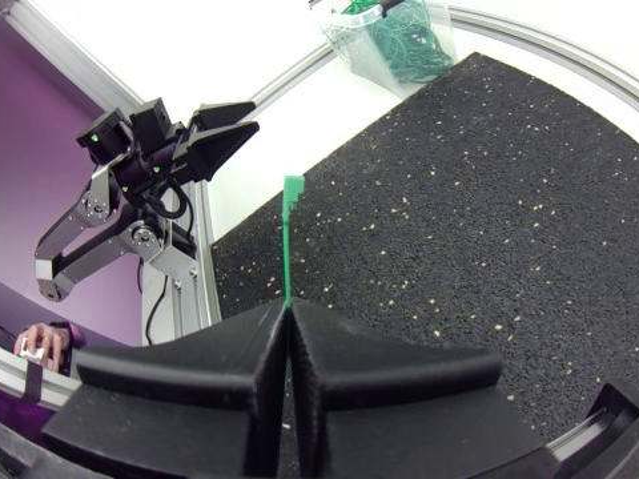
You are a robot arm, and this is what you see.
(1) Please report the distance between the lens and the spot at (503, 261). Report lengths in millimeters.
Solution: 256 mm
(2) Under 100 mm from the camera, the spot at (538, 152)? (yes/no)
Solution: no
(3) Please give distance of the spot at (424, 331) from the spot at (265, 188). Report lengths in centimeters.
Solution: 37.2 cm
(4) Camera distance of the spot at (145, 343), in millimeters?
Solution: 479 mm
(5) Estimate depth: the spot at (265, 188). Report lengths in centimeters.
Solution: 52.8 cm
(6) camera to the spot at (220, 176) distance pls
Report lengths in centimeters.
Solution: 64.4 cm
